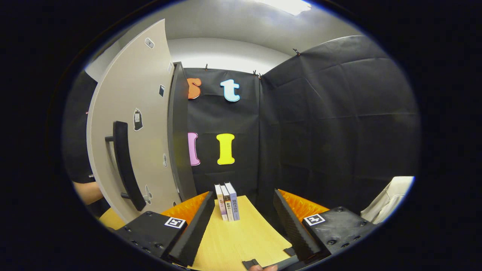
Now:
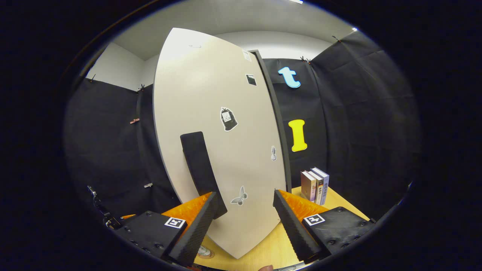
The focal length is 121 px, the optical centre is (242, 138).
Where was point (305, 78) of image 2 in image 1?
[249, 93]
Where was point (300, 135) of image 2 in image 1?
[228, 149]
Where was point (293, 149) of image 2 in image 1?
[219, 162]
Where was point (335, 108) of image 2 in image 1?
[271, 125]
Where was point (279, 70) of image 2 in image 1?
[222, 82]
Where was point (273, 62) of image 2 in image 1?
[220, 73]
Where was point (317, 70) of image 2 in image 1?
[264, 85]
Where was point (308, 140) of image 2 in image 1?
[236, 155]
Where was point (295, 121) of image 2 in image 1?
[224, 134]
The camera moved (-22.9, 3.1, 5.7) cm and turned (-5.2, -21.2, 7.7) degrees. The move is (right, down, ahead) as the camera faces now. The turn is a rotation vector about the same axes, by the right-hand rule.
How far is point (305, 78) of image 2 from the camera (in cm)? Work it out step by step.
Same point in image 1: (249, 93)
Lens distortion: too large to triangulate
Estimated depth ≈ 90.8 cm
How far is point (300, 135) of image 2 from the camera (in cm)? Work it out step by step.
Same point in image 1: (228, 149)
Lens distortion: too large to triangulate
Estimated depth ≈ 94.2 cm
